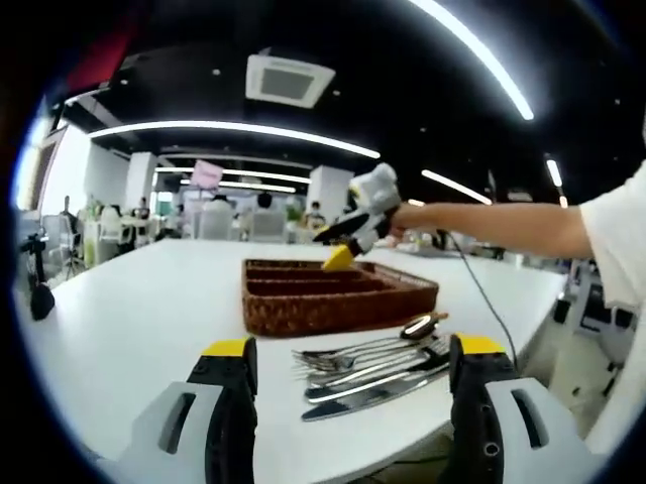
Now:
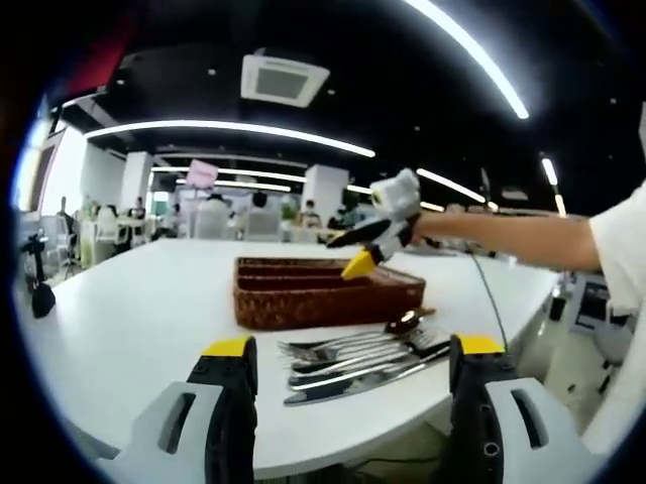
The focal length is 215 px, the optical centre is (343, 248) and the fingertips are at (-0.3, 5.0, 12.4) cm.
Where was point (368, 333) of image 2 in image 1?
[384, 339]
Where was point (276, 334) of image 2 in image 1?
[288, 341]
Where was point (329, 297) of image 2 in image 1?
[343, 303]
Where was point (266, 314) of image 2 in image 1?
[278, 320]
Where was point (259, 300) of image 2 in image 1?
[270, 306]
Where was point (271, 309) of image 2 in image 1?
[282, 315]
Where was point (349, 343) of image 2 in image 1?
[365, 350]
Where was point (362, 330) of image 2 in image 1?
[378, 336]
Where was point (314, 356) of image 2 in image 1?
[329, 365]
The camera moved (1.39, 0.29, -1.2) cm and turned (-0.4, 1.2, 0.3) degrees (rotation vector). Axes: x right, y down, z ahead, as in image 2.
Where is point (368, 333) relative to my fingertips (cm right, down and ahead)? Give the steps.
Same point in image 1: (384, 339)
Lens distortion: too large to triangulate
Depth by eye ≈ 27.6 cm
Right of the camera ≈ 3.4 cm
Down from the camera ≈ 11.6 cm
Offset = (right, down, depth) - fingertips = (3.4, 11.6, 27.6) - (-0.3, 5.0, 12.4) = (3.7, 6.6, 15.2) cm
Would the fingertips close on that exact spot? no
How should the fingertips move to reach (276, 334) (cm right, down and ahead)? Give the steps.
Same point in image 1: (288, 341)
Lens distortion: small
With the camera's turn undone = (288, 341) rotated by (0.4, -1.2, -0.3) degrees = (284, 340)
Shift in x = 284 - 276 = 8 px, too small to triangulate
Depth by eye ≈ 24.6 cm
Right of the camera ≈ -8.5 cm
Down from the camera ≈ 10.8 cm
Offset = (right, down, depth) - fingertips = (-8.5, 10.8, 24.6) - (-0.3, 5.0, 12.4) = (-8.2, 5.8, 12.2) cm
Would the fingertips close on that exact spot? no
